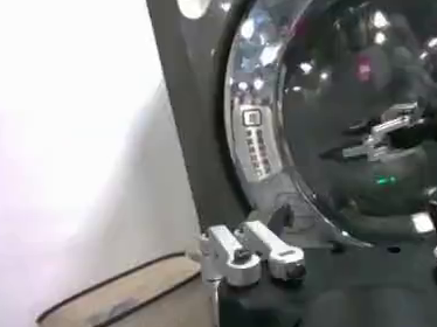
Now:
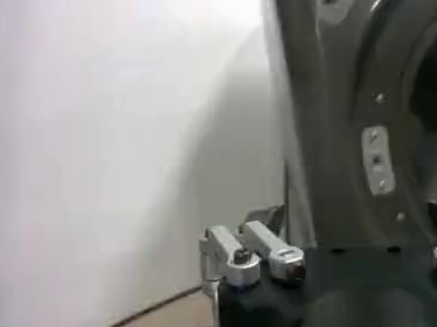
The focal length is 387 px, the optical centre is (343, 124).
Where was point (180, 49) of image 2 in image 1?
[116, 37]
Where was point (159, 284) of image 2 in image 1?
[107, 265]
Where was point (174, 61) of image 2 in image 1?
[111, 49]
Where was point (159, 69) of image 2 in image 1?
[96, 57]
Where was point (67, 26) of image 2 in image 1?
out of view
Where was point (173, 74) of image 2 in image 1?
[111, 61]
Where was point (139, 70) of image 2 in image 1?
[75, 59]
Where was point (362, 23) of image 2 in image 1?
[223, 17]
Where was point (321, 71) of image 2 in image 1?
[187, 63]
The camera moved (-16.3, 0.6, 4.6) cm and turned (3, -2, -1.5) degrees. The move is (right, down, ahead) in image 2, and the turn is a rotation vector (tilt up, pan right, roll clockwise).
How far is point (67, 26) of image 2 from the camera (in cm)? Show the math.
Same point in image 1: out of view, so can't triangulate
Depth ~ 112.7 cm
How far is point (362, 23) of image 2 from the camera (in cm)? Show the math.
Same point in image 1: (223, 17)
Lens distortion: small
With the camera's turn undone = (223, 17) rotated by (-3, 2, 1.5) degrees = (242, 37)
Shift in x = 242 - 362 = -120 px
Pixels from centre = 242 - 343 = -101 px
Depth = (focal length * move right - pixels from centre * move ahead) / shift = (387 * (-16.3) - (-101) * 4.6) / (-120) = (-6308.1 - (-464.6)) / (-120) = -5843.5 / (-120) = 48.7 cm
